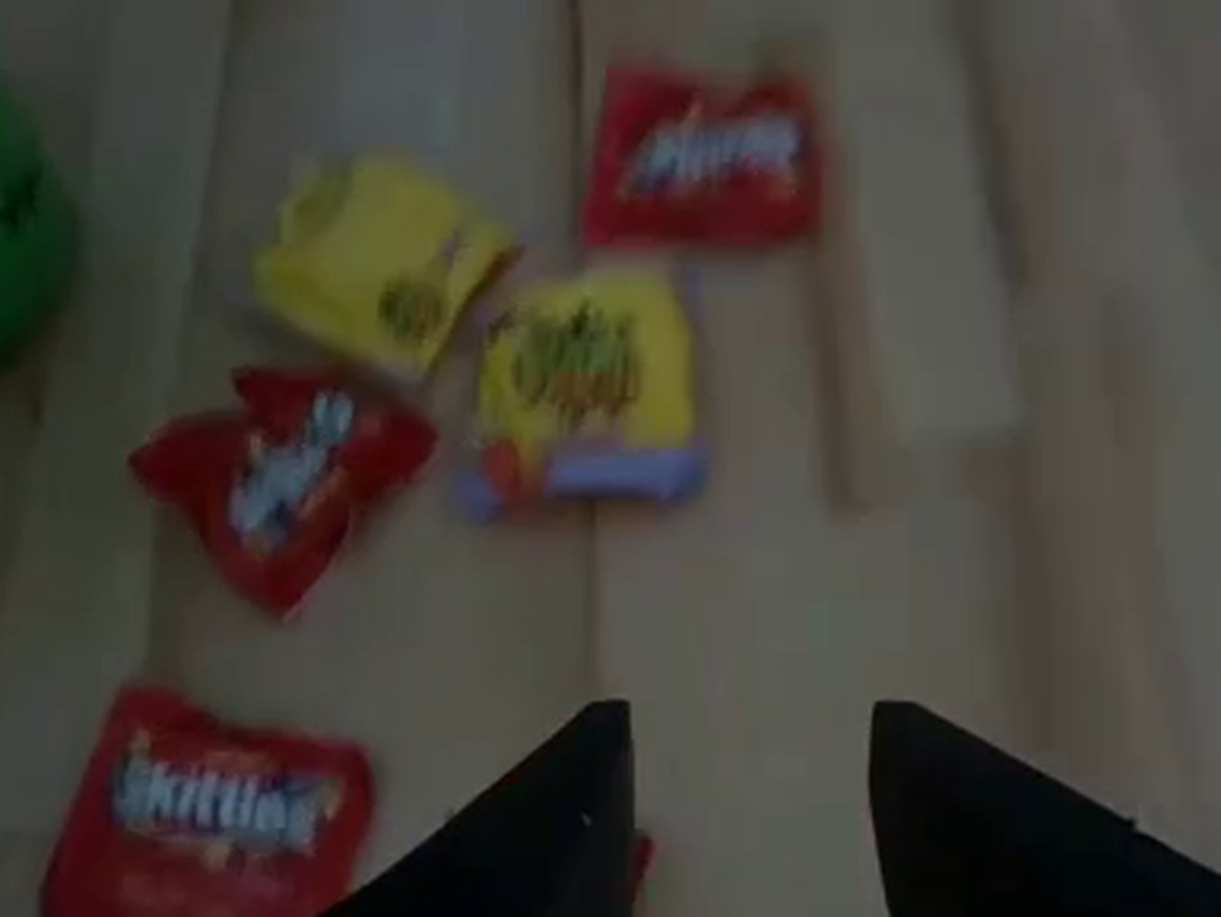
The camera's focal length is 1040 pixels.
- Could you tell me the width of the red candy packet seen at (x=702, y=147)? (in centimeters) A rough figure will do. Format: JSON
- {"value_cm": 8}
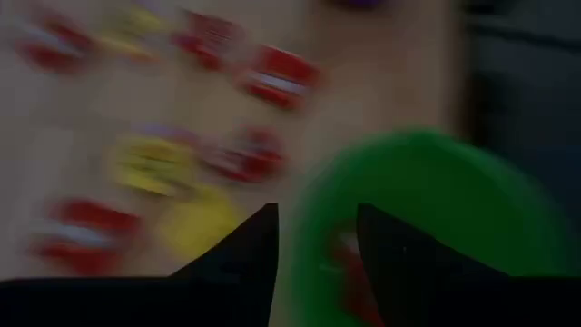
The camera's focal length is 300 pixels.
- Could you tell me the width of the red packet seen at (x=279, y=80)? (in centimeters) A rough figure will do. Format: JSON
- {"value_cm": 8}
